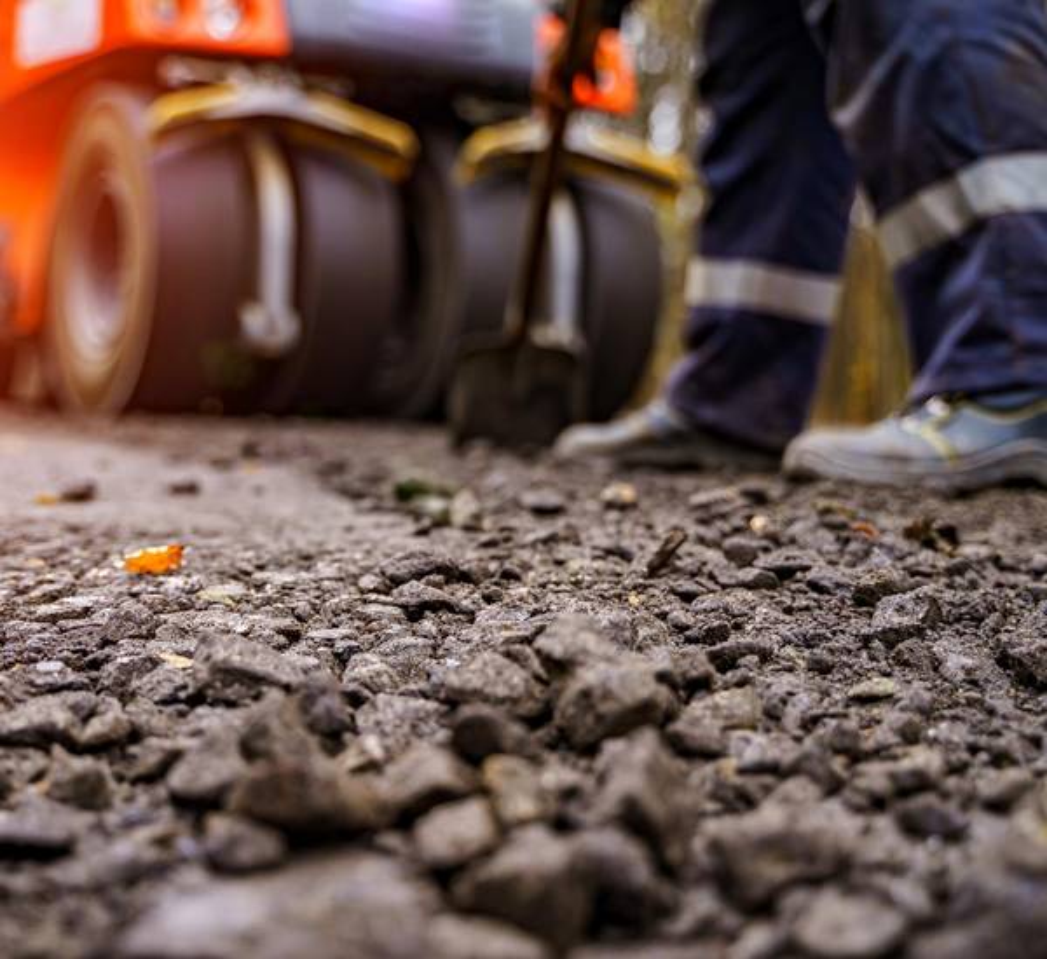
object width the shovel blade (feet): 0.7
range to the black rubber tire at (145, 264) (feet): 11.0
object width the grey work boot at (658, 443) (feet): 0.3
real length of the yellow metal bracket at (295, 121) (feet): 1.6
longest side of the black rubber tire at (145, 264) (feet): 1.9
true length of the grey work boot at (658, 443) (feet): 1.0
